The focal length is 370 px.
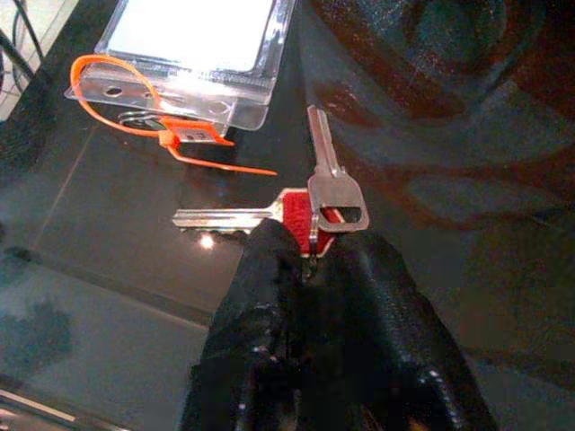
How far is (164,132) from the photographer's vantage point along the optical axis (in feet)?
0.386

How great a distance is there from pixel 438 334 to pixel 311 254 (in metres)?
0.047

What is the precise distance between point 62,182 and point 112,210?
0.022m

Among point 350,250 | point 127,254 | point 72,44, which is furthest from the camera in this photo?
point 72,44

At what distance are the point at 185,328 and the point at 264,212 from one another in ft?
0.139

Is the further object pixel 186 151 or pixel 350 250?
pixel 186 151

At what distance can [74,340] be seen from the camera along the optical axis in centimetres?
11.0

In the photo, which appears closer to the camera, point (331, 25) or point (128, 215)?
point (128, 215)

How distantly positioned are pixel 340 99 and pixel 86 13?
110 mm

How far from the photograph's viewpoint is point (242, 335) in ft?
0.201

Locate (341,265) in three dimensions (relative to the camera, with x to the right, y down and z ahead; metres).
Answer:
(0.012, 0.011, 0.079)

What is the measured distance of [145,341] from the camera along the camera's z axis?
10.9cm

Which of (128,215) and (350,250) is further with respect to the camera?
(128,215)

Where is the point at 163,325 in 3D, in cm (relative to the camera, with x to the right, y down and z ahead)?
(-3.7, 3.4, 11.0)

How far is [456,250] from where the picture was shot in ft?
0.402

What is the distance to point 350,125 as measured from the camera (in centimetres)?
13.6

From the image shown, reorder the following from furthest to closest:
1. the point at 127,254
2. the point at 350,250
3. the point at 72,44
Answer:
the point at 72,44
the point at 127,254
the point at 350,250

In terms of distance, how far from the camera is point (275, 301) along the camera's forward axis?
6.5 cm

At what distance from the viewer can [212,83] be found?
0.404 feet

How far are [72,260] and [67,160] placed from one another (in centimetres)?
3.7

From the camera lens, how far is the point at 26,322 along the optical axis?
11.2 centimetres

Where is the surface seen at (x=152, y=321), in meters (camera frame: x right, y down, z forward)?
(-0.041, 0.033, 0.111)

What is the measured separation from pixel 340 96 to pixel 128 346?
11.4 centimetres
